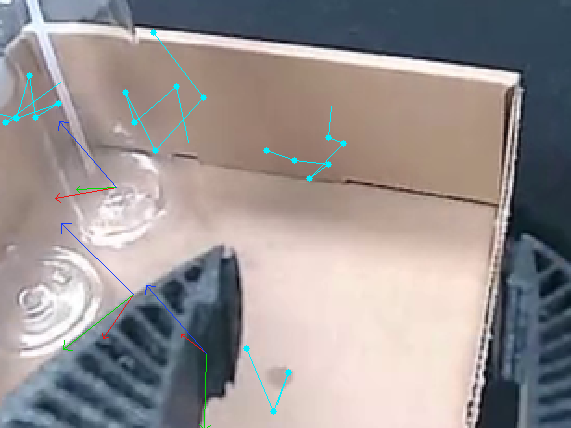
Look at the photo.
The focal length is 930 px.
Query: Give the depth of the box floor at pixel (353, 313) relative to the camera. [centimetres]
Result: Roughly 25.6 centimetres from the viewpoint.
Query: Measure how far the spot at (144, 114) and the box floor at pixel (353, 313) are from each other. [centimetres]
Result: They're about 8.1 centimetres apart.
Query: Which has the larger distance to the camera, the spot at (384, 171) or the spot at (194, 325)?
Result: The spot at (384, 171) lies farther out.
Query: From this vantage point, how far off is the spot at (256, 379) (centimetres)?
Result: I'd say 24.8 centimetres.
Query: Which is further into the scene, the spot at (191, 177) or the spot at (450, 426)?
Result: The spot at (191, 177) lies farther out.
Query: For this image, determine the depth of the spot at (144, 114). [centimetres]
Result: The spot at (144, 114) sits about 26.6 centimetres away.
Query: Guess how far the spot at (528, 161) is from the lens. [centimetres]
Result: It's 28.3 centimetres away.
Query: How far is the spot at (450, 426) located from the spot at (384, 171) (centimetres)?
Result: My estimate is 7.8 centimetres.
